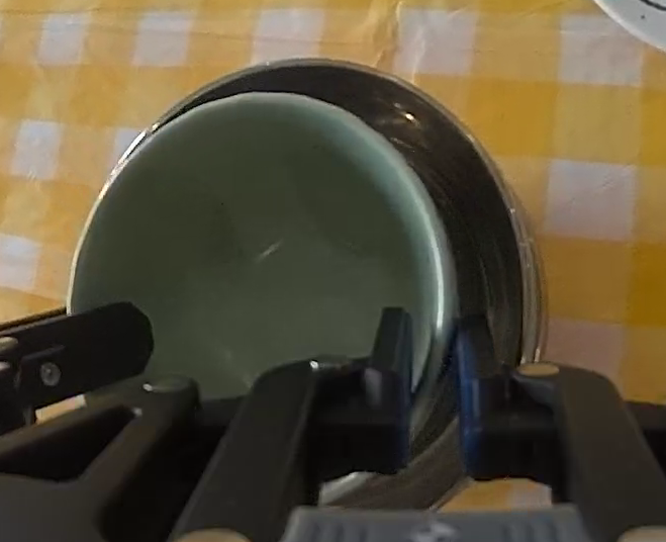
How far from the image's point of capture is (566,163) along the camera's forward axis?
0.261 m

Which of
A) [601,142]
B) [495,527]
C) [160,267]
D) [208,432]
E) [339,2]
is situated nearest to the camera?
[495,527]

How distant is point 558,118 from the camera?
26.3cm

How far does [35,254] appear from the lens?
1.130 feet

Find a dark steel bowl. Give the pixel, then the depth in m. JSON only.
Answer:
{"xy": [487, 199], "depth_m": 0.156}

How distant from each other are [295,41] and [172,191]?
14.2cm

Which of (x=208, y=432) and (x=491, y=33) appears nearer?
(x=208, y=432)

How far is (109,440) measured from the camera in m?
0.086

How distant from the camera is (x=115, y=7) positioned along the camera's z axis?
0.344 meters

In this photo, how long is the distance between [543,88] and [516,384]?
0.192 metres

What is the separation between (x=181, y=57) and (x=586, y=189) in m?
0.185

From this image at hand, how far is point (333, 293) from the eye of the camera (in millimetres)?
184

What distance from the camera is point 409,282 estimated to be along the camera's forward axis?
17.0 cm

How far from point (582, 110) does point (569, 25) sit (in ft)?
0.113

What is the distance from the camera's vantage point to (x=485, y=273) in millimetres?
155

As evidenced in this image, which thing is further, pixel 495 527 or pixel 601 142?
pixel 601 142

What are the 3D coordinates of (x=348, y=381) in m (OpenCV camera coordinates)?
(0.002, 0.015, 0.103)

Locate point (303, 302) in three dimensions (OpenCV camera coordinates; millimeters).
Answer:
(-7, 8, 187)

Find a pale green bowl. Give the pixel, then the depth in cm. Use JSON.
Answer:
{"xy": [265, 230], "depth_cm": 18.9}
